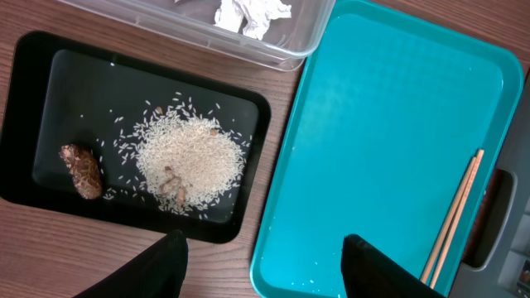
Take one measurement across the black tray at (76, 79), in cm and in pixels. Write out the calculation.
Physical size ≈ 19.8 cm
Opposite edges: (106, 220), (148, 63)
Size in pixels = √((148 − 106)² + (220 − 63)²) = 163 px
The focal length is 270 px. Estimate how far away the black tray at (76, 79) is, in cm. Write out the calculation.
Distance from the camera = focal length × physical size / size in pixels = 270 × 19.8 / 163 = 32.8 cm
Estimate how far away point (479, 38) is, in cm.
36.9
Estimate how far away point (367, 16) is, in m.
0.340
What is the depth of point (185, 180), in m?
0.341
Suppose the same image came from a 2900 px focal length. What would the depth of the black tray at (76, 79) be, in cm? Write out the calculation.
Distance from the camera = focal length × physical size / size in pixels = 2900 × 19.8 / 163 = 352.3 cm
